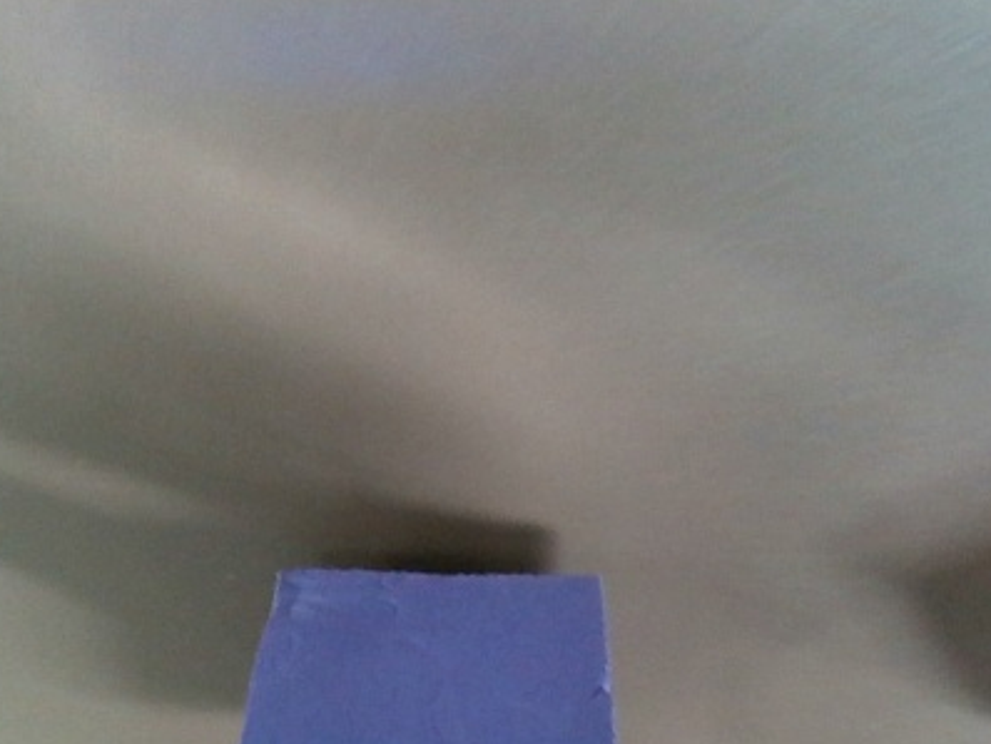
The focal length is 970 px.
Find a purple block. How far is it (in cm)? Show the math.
Position in the image: (427, 727)
Endpoints: (245, 731), (614, 740)
Apparent size = √((614 − 245)² + (740 − 731)²) = 369 px
Actual size ≈ 5.7 cm
Depth = focal length × actual size / apparent size = 970 × 5.7 / 369 = 15.0 cm
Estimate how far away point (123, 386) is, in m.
0.16
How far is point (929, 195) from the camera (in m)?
0.14
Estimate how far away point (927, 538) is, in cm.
19.0
